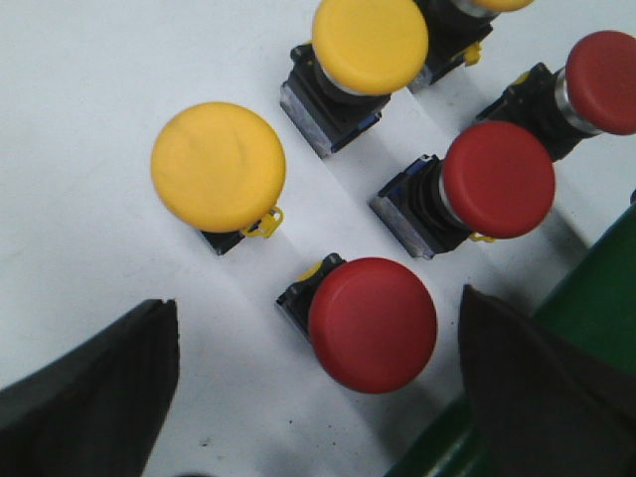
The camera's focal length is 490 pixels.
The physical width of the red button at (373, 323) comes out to 4 cm.
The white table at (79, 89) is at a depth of 21 cm.
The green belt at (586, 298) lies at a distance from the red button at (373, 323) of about 8 cm.
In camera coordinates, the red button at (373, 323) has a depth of 14 cm.
